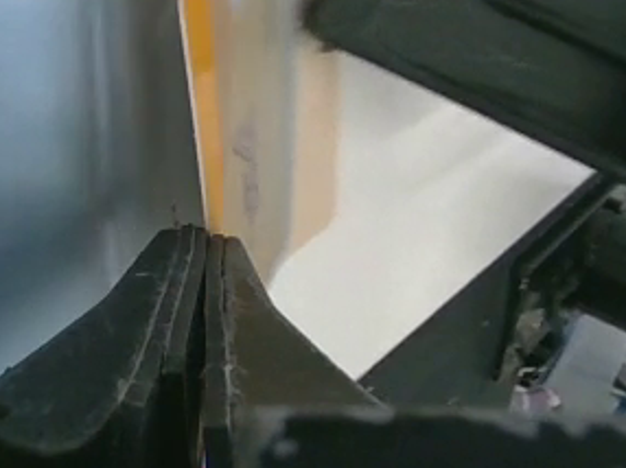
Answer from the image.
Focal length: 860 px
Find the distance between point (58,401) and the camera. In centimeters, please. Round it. 7
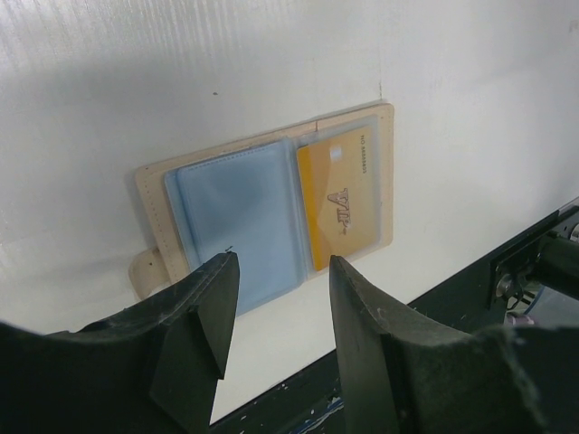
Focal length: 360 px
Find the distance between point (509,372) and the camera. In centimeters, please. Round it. 3
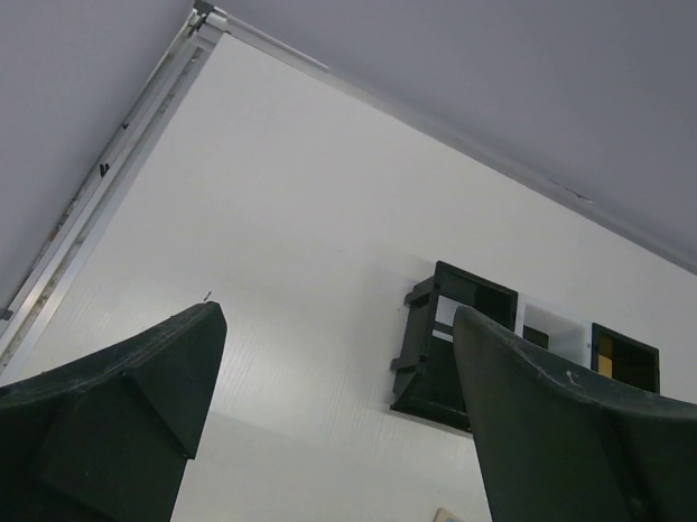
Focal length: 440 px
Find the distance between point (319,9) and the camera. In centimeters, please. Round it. 60
